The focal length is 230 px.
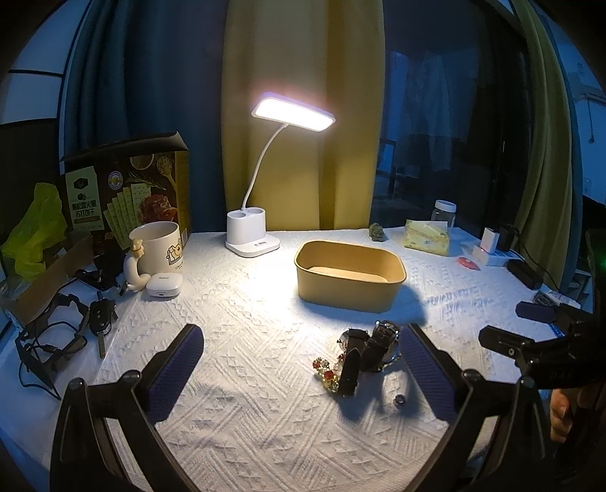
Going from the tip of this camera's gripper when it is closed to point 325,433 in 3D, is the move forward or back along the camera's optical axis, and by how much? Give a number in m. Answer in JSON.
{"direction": "forward", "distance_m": 0.033}

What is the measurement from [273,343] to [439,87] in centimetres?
163.4

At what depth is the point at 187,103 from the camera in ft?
1.420

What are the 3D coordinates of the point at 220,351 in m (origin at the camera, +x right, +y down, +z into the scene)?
(-0.092, 0.108, 0.243)

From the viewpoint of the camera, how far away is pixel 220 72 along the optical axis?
0.417 metres

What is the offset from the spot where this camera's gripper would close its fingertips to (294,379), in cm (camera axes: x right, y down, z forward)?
(-0.6, 9.1, 8.9)

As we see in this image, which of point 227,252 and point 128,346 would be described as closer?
point 128,346

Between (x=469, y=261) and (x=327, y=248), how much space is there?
14.46 inches

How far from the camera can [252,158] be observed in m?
0.497

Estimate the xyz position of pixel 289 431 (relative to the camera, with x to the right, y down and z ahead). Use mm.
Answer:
(-10, 153, 165)

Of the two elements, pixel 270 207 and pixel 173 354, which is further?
pixel 270 207

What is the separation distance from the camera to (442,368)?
0.068 meters

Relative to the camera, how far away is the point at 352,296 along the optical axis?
314 millimetres

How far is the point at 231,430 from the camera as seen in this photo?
0.159 metres

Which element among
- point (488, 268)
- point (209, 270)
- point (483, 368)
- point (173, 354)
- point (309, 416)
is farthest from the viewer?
point (488, 268)

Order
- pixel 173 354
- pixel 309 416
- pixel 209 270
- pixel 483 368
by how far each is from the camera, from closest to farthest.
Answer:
pixel 173 354, pixel 309 416, pixel 483 368, pixel 209 270

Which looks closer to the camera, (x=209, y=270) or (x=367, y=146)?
(x=209, y=270)

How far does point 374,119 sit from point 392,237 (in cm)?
31.6

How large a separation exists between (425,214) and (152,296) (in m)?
1.278

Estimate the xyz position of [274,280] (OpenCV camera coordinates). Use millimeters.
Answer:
(-42, 37, 390)

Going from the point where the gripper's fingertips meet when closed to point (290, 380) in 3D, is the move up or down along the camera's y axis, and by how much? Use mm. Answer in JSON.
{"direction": "down", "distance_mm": 92}

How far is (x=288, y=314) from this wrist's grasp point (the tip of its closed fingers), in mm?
190

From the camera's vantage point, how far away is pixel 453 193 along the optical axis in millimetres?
1179

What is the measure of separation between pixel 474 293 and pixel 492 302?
4.6cm

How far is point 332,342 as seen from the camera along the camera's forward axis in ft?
0.889

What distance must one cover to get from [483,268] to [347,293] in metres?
0.413

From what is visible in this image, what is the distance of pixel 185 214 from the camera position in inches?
19.20
